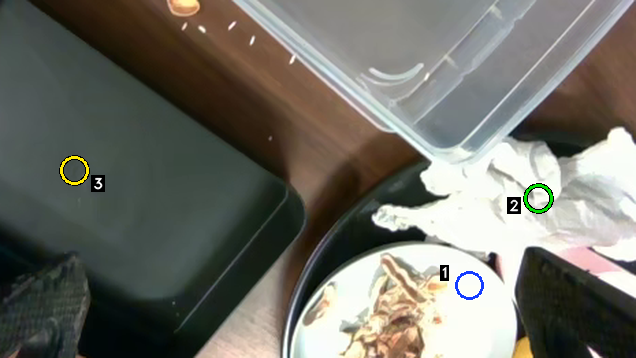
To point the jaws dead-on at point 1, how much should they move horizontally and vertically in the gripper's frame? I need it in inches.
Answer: Right by 5.2 in / down by 8.2 in.
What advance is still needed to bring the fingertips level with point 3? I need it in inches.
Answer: 7.7 in.
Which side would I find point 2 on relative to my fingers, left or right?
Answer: Right.
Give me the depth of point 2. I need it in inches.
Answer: 12.4 in.
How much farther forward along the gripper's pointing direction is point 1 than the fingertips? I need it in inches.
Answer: 7.5 in.
